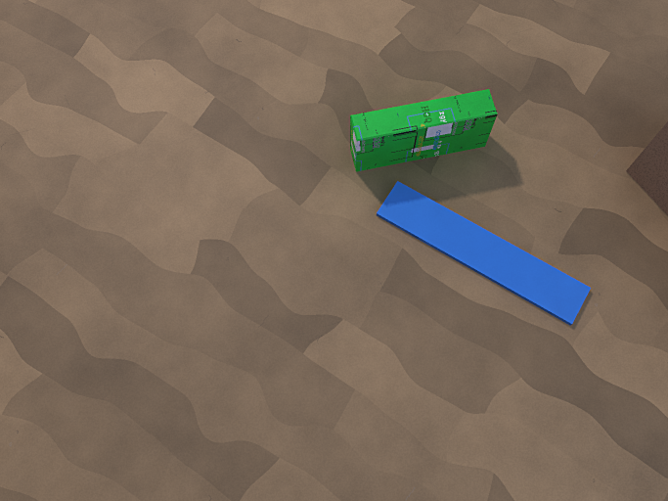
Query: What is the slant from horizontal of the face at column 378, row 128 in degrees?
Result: 0
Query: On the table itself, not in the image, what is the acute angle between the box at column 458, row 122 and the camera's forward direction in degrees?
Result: 81
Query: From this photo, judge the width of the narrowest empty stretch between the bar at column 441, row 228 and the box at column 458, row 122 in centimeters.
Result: 1.3
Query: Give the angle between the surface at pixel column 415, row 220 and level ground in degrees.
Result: 0
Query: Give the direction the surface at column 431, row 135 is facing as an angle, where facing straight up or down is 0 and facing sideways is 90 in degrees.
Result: 90
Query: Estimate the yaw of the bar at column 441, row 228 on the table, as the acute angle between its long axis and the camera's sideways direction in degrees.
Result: 32
